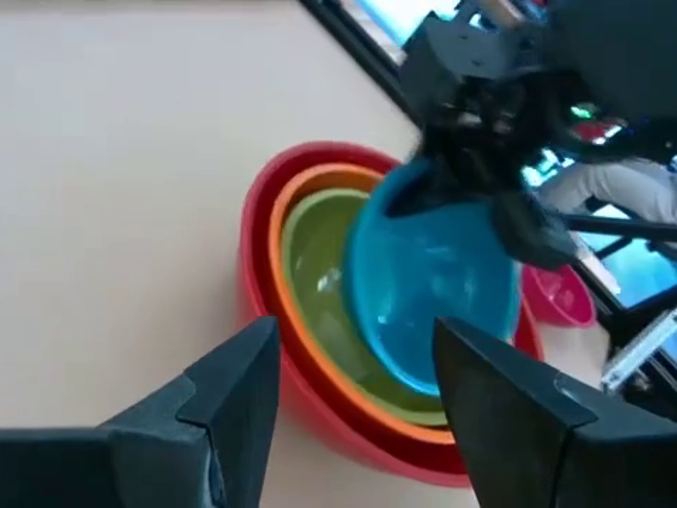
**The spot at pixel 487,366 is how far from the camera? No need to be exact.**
That's 0.08 meters.

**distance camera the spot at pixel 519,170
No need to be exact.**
Maybe 0.26 meters.

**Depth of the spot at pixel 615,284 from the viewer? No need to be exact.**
The camera is 0.80 meters from the spot at pixel 615,284.

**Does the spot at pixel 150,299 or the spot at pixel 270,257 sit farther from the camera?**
Probably the spot at pixel 150,299.

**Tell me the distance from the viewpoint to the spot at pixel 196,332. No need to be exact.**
0.34 meters or so.

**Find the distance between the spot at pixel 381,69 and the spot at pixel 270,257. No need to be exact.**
Roughly 0.54 meters.

